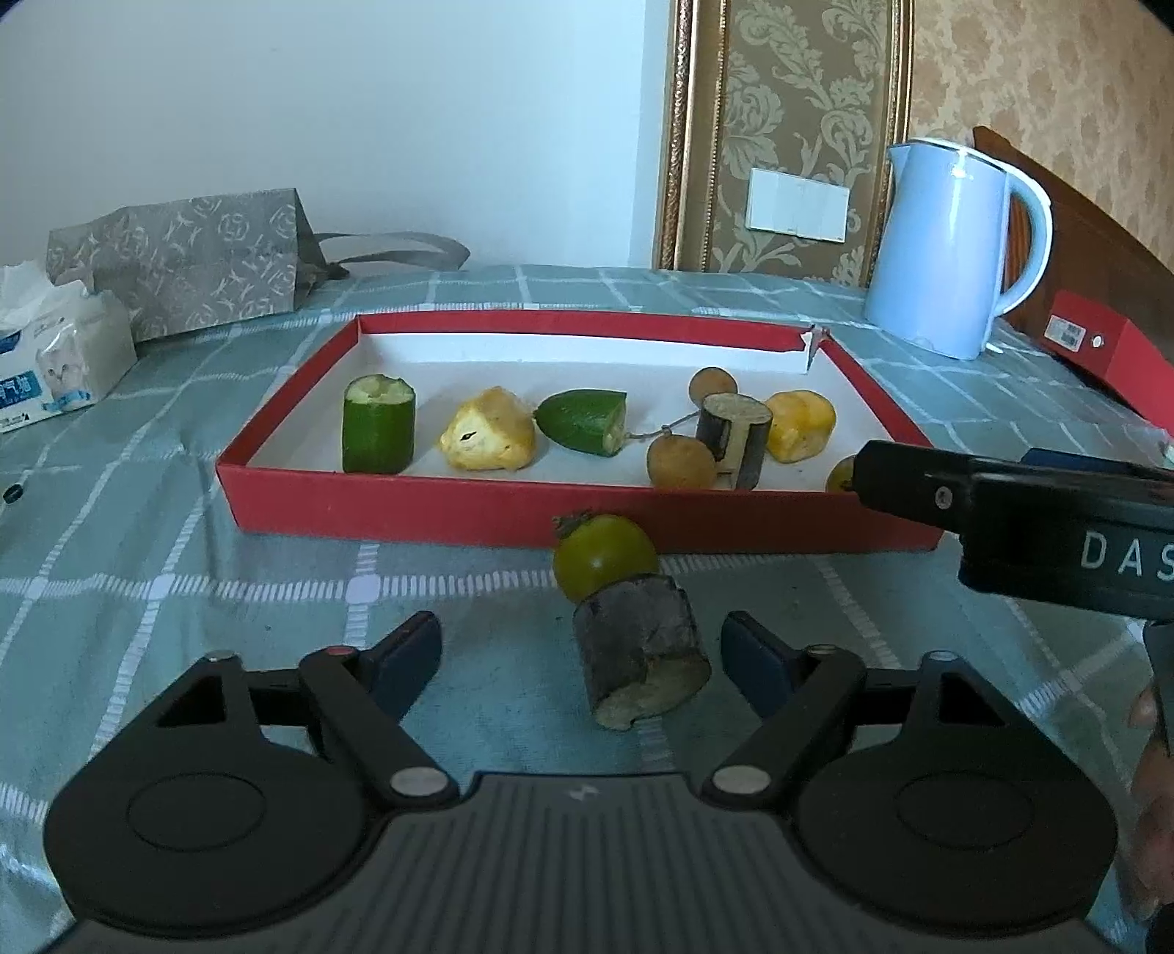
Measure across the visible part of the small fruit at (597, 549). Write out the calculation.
Actual span ≈ 3.1 cm
Endpoints: (552, 567), (643, 532)
Apparent span = sqrt((643 - 552)^2 + (567 - 532)^2) = 97 px
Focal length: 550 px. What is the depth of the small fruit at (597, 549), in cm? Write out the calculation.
Distance from the camera = focal length * actual span / apparent span = 550 * 3.1 / 97 = 17.6 cm
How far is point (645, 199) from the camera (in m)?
0.686
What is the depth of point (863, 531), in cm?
20.6
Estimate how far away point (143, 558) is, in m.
0.182
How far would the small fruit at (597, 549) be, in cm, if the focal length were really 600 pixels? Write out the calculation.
Distance from the camera = focal length * actual span / apparent span = 600 * 3.1 / 97 = 19.2 cm
